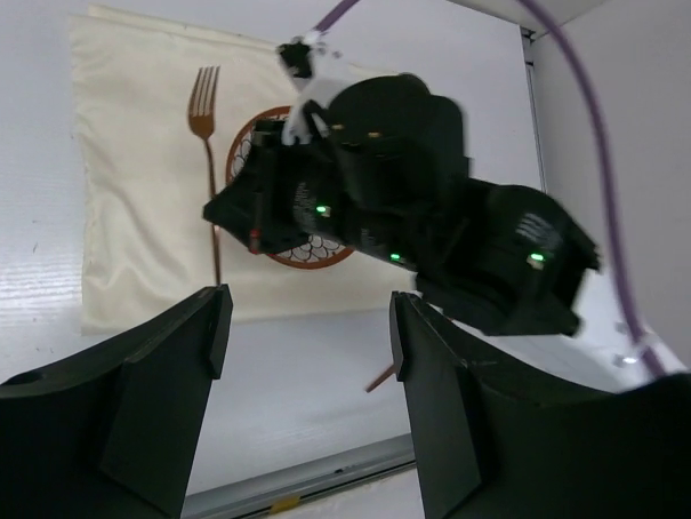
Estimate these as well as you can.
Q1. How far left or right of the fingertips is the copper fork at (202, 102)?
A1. About 14.3 centimeters to the left.

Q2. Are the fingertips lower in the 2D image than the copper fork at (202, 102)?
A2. Yes.

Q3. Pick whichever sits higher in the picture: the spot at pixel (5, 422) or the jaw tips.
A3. The jaw tips are higher in the picture.

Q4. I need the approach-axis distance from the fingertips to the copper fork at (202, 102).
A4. Around 38.7 centimeters forward.

